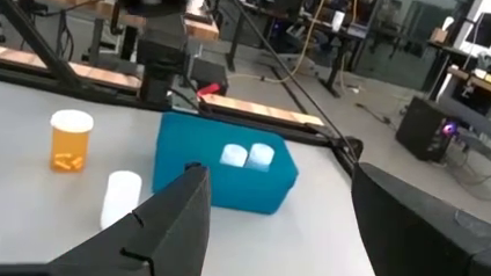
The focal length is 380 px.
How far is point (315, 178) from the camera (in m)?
0.683
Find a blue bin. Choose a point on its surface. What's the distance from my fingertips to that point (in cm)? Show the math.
Where the fingertips would meet: pixel (292, 187), depth ≈ 10.9 cm
Blue bin: pixel (248, 189), depth ≈ 49.9 cm
Ahead = object depth - fingertip depth = 49.9 - 10.9 = 39.0 cm
Right of the fingertips ≈ -2.1 cm
Down from the fingertips ≈ 6.9 cm
Straight-line distance = sqrt(ahead^2 + right^2 + down^2) = sqrt(39.0^2 + (-2.1)^2 + 6.9^2) = 39.7 cm
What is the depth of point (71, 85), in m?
0.685
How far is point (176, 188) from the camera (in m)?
0.085
